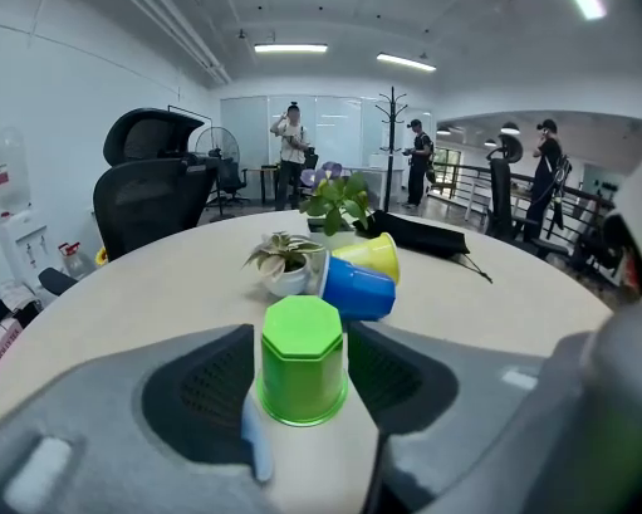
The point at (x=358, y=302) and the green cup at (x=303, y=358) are 0.10 metres apart.
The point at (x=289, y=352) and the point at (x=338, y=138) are 4.57 metres apart.
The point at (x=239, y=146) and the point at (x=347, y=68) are 3.08 metres apart.
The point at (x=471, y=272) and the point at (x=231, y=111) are 4.95 metres apart.
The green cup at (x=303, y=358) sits 0.09 metres from the camera.
